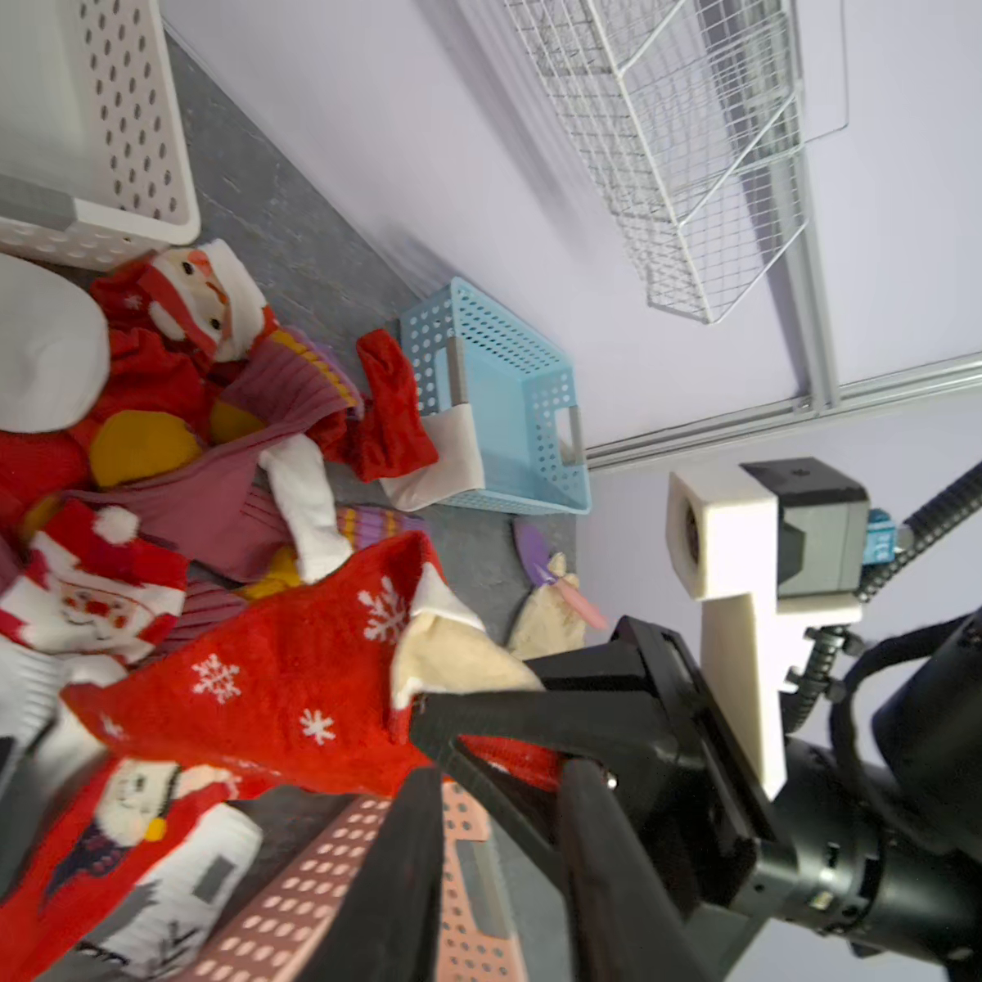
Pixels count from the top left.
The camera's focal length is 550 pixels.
Q1. Someone who gets it right says the white snowflake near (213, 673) is on which side of the gripper in the camera view, left or right?
A1. left

Q2. Under the convention that brightness falls off with distance from the lens in a depth image, which object shows up more dimly, the white snowflake or the Santa sock near (97, 587)?
A2. the Santa sock

Q3. In a depth map from this camera where larger values mean farther, would the white snowflake have a smaller value than the Santa sock near (97, 587)?
A3. yes

